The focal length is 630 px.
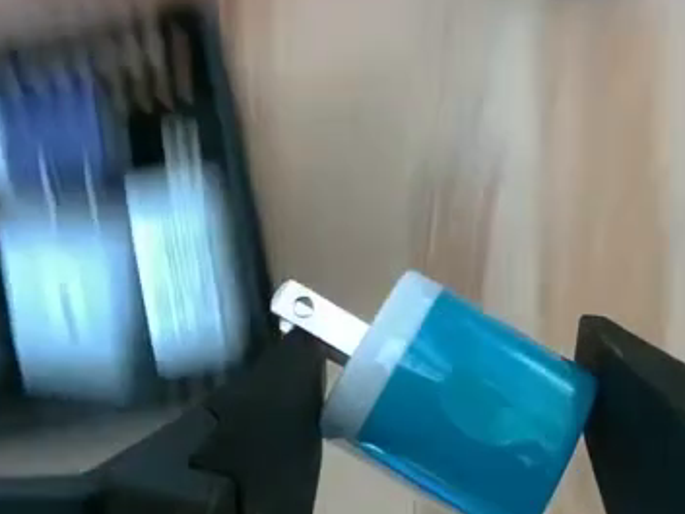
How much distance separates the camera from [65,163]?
0.182 metres

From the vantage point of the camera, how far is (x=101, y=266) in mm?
184

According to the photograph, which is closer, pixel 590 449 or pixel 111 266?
pixel 590 449

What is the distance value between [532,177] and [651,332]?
66 mm

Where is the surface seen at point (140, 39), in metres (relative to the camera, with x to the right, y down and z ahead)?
(-0.057, -0.062, 0.180)

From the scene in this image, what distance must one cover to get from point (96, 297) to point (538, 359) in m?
0.136

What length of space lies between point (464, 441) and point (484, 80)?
15.0cm

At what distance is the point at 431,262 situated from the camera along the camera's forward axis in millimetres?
210

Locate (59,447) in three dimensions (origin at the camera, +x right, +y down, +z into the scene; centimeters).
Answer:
(-7.5, 5.0, 17.5)

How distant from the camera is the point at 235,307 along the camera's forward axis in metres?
0.176

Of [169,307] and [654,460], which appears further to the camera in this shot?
[169,307]

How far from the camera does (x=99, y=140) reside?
7.18 inches

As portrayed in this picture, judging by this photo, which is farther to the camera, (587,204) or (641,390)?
(587,204)

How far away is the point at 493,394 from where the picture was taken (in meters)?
0.085

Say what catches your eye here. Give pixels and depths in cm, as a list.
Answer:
- small blue plug block [453, 408]: 8.5 cm

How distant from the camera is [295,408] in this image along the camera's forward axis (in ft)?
0.253

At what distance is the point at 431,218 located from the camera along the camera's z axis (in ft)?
0.687

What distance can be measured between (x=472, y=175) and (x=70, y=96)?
0.124 metres
